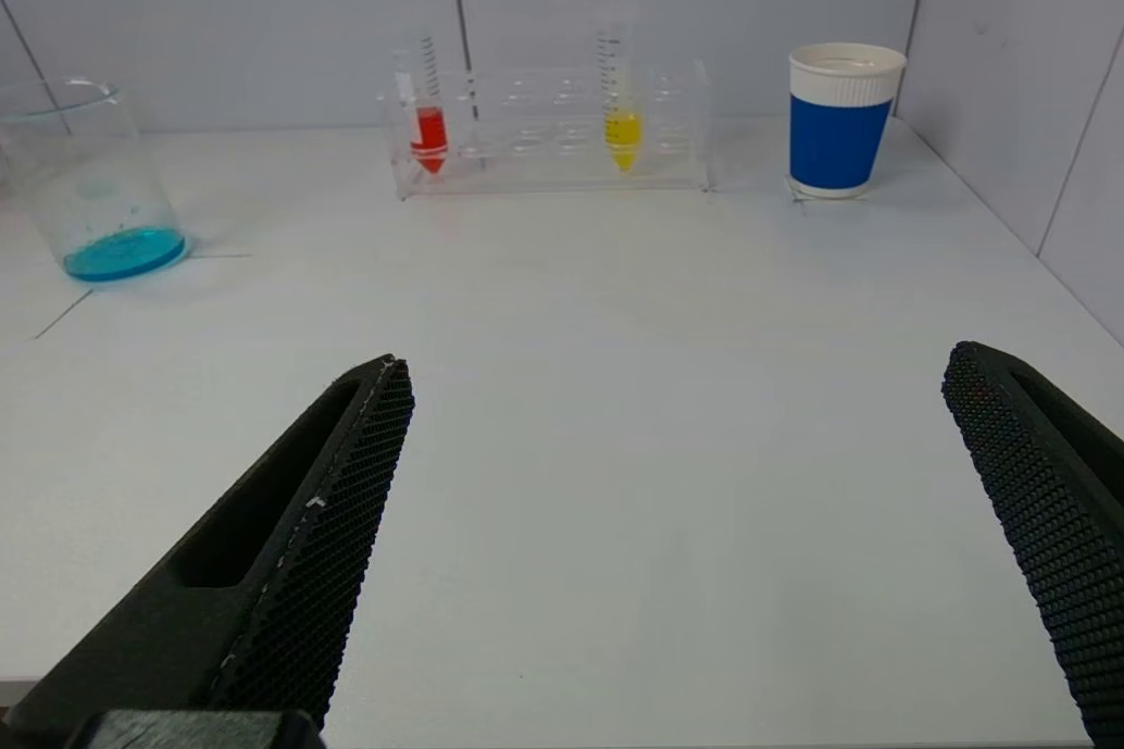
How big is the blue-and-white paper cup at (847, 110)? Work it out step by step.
Actual size ~ 10.8 cm
Endpoints: (847, 44), (847, 197)
Size in the image = 197 - 44 = 153 px
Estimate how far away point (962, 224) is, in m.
0.48
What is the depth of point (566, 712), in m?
0.22
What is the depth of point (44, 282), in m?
0.44
